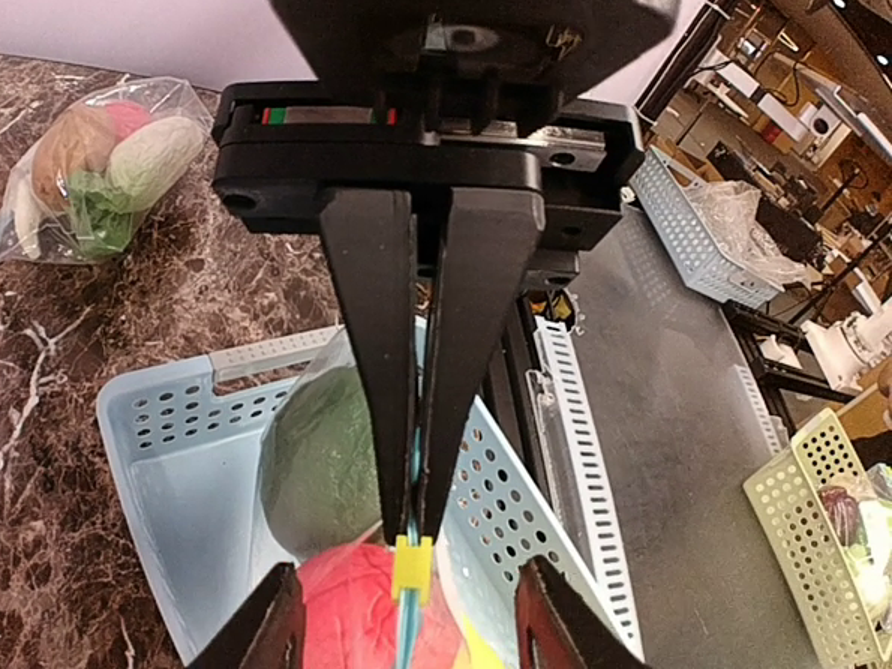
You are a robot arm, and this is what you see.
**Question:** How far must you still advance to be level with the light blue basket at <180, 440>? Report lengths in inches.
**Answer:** 6.6 in

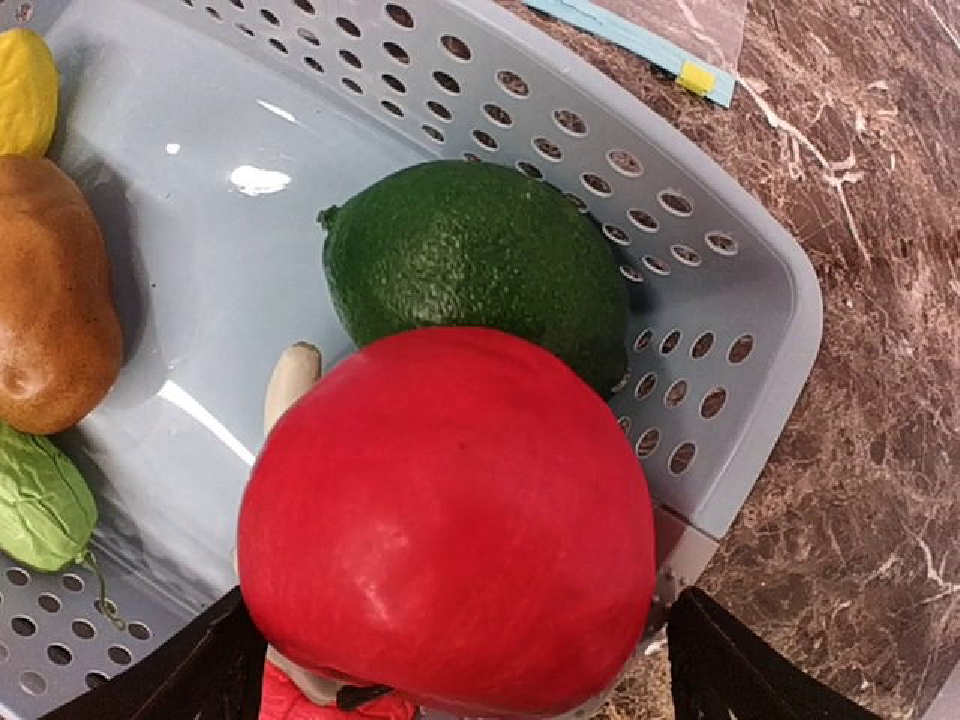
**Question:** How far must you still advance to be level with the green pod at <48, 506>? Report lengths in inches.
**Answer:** 1.0 in

